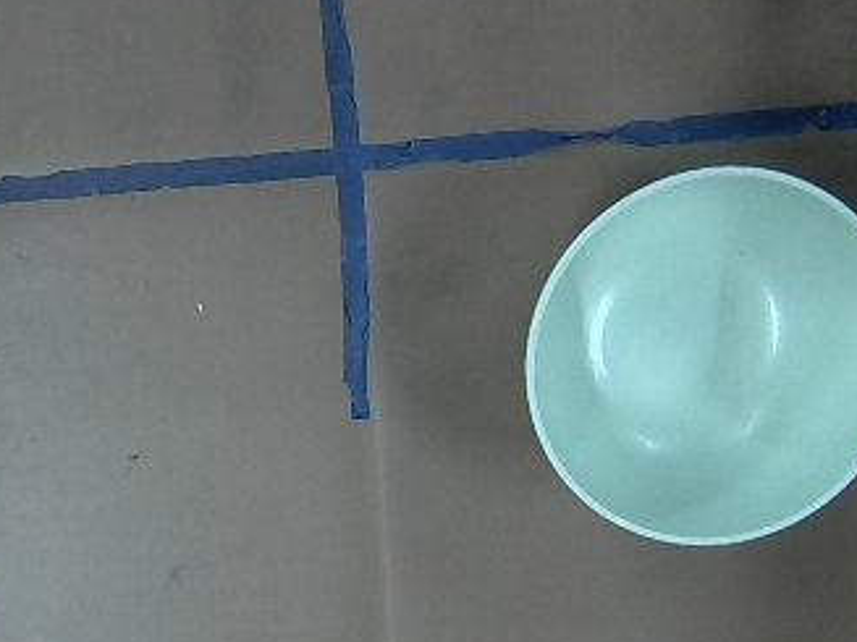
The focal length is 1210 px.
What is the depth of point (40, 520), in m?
0.490
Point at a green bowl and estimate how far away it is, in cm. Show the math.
Position in the image: (722, 328)
Edges: (718, 169), (718, 543)
Apparent size = 543 - 169 = 374 px
Real size ~ 13.6 cm
Depth = focal length * real size / apparent size = 1210 * 13.6 / 374 = 44.0 cm
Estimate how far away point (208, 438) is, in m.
0.484
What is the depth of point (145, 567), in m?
0.496
